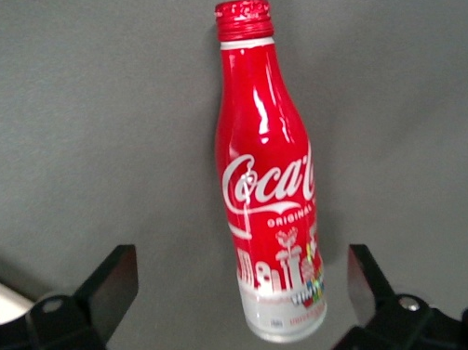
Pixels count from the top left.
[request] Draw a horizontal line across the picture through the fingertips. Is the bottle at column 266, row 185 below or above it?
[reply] Above.
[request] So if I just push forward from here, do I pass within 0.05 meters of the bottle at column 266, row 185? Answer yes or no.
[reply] Yes.
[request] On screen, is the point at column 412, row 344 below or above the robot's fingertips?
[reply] Below.
